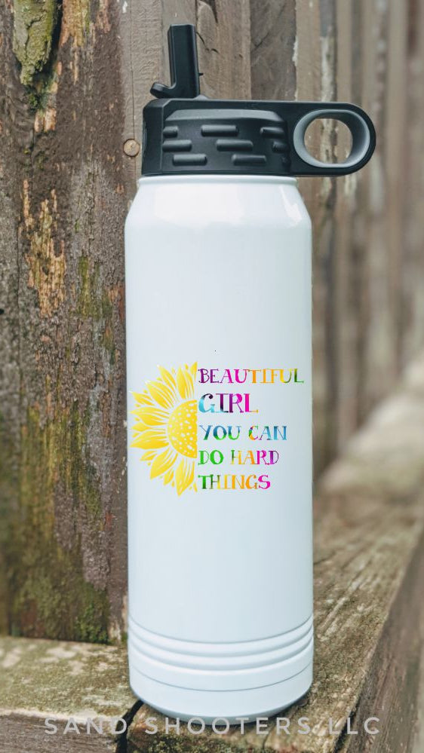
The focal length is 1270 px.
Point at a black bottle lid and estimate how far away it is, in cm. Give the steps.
Location: (237, 128)
Edges: (144, 110), (373, 151)
Size in pixels = sqrt((373 - 144)^2 + (151 - 110)^2) = 233 px
True size: about 9.9 cm
Distance from the camera = focal length * true size / size in pixels = 1270 * 9.9 / 233 = 54.0 cm
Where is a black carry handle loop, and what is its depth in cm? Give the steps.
Location: (356, 131)
Edges: (294, 151), (373, 127)
Size in pixels = sqrt((373 - 294)^2 + (151 - 127)^2) = 83 px
True size: about 3.7 cm
Distance from the camera = focal length * true size / size in pixels = 1270 * 3.7 / 83 = 56.6 cm
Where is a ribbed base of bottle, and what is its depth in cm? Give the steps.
Location: (220, 673)
Edges: (130, 674), (311, 673)
Size in pixels = sqrt((311 - 130)^2 + (674 - 673)^2) = 181 px
True size: about 7.8 cm
Distance from the camera = focal length * true size / size in pixels = 1270 * 7.8 / 181 = 54.7 cm
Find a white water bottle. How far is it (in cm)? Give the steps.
Location: (220, 399)
Edges: (194, 35), (210, 721)
Size in pixels = sqrt((210 - 194)^2 + (721 - 35)^2) = 686 px
True size: about 29.3 cm
Distance from the camera = focal length * true size / size in pixels = 1270 * 29.3 / 686 = 54.2 cm
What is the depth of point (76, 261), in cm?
61.1
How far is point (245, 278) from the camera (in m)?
0.534
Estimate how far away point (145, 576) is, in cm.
56.0
